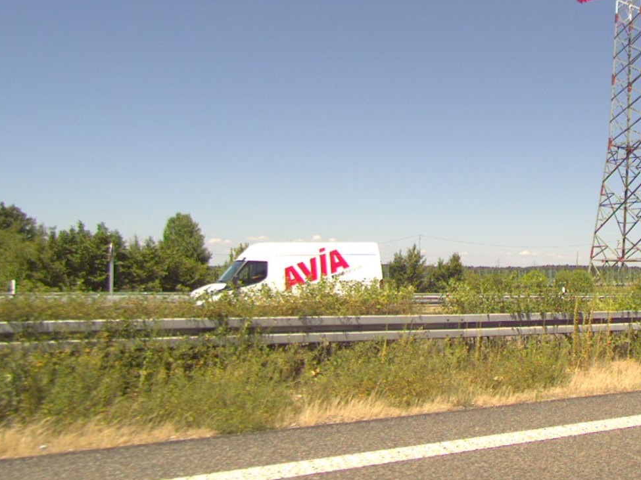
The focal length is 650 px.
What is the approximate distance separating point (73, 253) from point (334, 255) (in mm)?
25784

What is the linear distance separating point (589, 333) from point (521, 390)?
9.05 ft

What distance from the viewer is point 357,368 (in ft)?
23.0

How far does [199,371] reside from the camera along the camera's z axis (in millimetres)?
7331

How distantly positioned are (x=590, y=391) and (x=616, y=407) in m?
0.56

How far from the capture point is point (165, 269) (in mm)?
44879

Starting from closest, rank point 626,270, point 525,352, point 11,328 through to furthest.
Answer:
point 11,328, point 525,352, point 626,270

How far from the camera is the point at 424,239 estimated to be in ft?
71.6

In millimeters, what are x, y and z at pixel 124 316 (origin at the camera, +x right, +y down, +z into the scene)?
(-1954, 766, 7109)

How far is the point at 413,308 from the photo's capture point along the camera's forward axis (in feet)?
27.1

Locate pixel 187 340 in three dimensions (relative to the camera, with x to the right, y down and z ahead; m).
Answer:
(-1.37, 1.03, 7.24)

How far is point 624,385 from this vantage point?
7328mm

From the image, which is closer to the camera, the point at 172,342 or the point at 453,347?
the point at 172,342

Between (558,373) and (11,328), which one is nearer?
(11,328)

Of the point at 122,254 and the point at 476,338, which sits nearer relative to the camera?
the point at 476,338

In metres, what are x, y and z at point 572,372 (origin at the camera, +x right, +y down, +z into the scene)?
(3.24, 1.65, 7.89)

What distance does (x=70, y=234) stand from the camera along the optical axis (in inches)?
1692

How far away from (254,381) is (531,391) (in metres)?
3.03

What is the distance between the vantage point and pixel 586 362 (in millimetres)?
8320

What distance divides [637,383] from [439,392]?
2.72 meters

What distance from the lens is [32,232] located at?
43.3 meters

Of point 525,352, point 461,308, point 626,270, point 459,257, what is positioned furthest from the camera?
point 626,270

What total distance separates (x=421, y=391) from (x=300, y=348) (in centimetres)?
174
